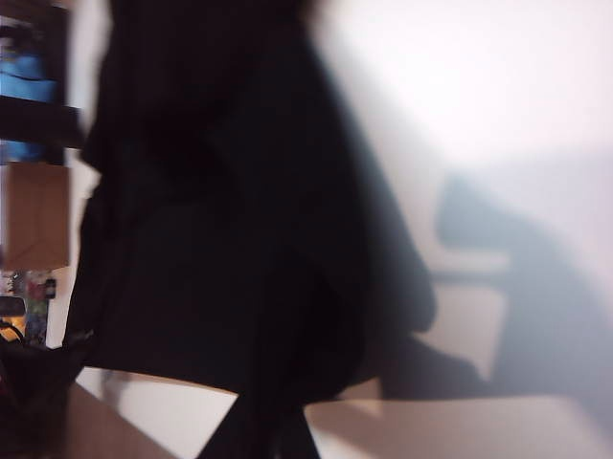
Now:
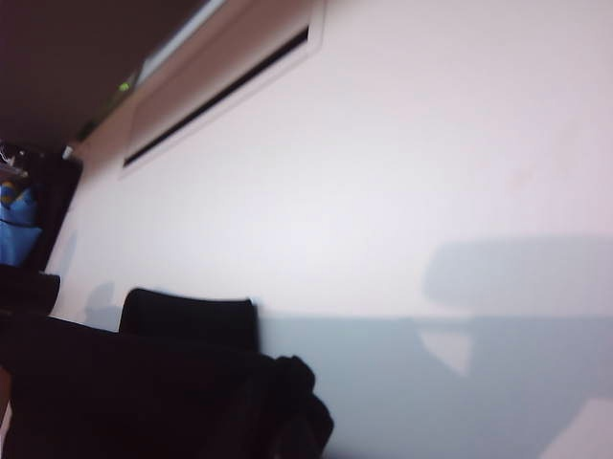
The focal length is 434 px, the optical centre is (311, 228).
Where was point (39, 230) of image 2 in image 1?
[54, 83]
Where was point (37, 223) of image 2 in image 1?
[51, 77]
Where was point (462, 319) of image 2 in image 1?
out of view
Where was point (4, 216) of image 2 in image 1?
[15, 72]
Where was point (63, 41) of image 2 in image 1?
out of view
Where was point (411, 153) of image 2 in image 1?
out of view
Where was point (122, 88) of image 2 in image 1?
out of view
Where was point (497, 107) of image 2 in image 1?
out of view
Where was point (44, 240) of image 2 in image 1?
[62, 90]
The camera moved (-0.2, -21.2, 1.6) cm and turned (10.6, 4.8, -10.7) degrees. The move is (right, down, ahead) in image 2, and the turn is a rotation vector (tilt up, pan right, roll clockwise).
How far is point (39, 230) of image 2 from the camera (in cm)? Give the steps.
Match in image 1: (54, 83)
Lens distortion: small
With the camera's turn undone = (54, 83) rotated by (-10.6, -4.8, 10.7) degrees = (43, 115)
Shift in y = 115 - 230 = -115 px
Pixels from centre = 115 - 228 = -113 px
Depth = (focal length * move down - pixels from centre * move ahead) / shift = (434 * (-21.2) - (-113) * 1.6) / (-115) = (-9200.8 - (-180.8)) / (-115) = -9020 / (-115) = 78.4 cm
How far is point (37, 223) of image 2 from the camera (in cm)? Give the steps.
Match in image 1: (51, 77)
Lens distortion: small
With the camera's turn undone = (51, 77) rotated by (-10.6, -4.8, 10.7) degrees = (41, 109)
Shift in y = 109 - 223 = -114 px
Pixels from centre = 109 - 228 = -119 px
Depth = (focal length * move down - pixels from centre * move ahead) / shift = (434 * (-21.2) - (-119) * 1.6) / (-114) = (-9200.8 - (-190.4)) / (-114) = -9010.4 / (-114) = 79.0 cm
